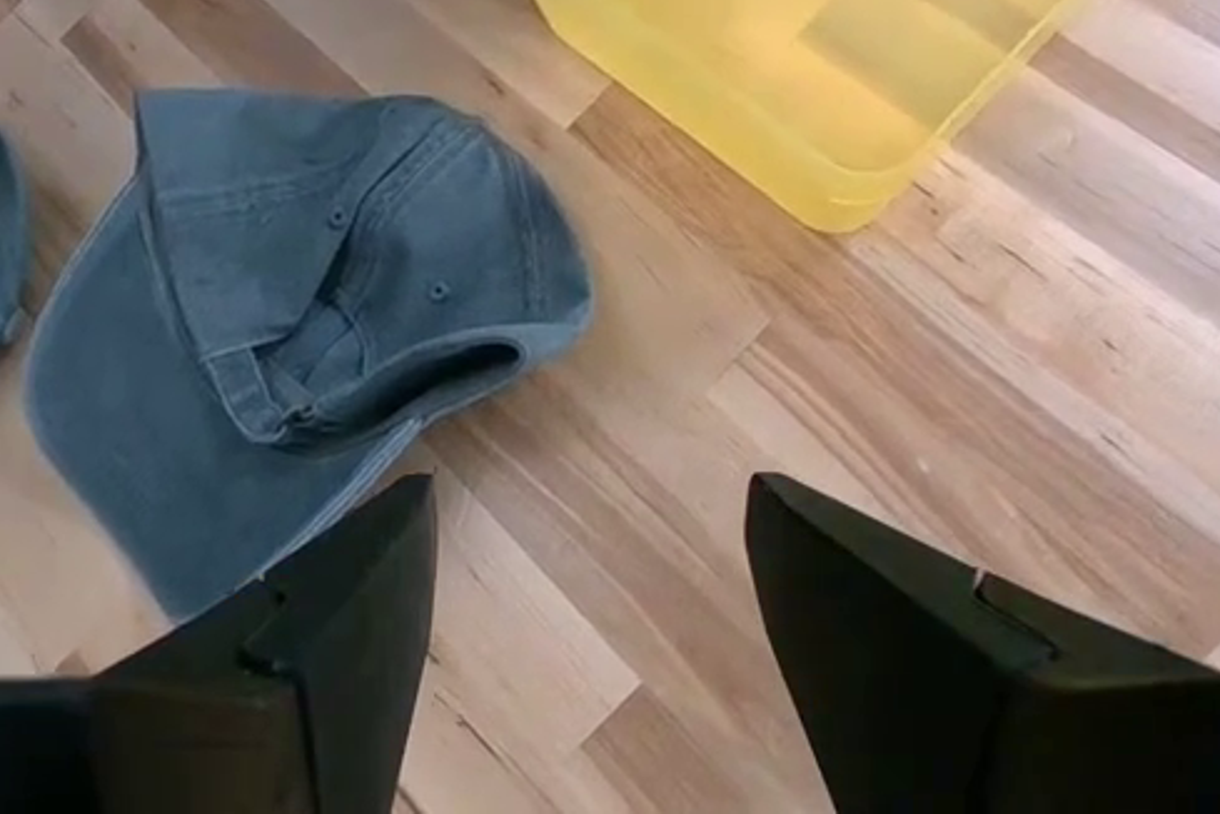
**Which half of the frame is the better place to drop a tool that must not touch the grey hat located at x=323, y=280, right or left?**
right

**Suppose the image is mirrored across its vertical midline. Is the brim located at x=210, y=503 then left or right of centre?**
right

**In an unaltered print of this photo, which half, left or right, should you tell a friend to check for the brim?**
left

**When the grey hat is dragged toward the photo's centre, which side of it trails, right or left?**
left

